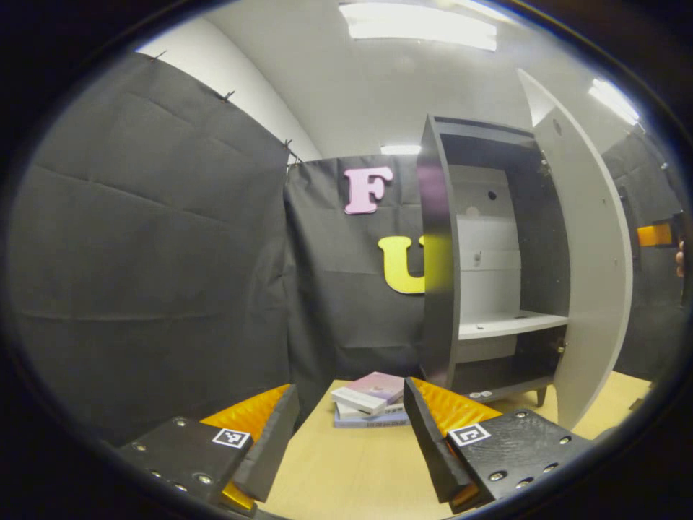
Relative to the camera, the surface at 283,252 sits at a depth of one hundred twenty centimetres.
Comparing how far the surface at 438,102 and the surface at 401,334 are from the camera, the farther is the surface at 438,102.
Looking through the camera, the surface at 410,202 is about one hundred twenty-five centimetres away.
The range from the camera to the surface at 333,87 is one hundred seventy-eight centimetres.
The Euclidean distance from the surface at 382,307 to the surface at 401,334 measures eighteen centimetres.
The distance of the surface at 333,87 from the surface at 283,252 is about two hundred eleven centimetres.
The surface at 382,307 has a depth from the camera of one hundred eight centimetres.
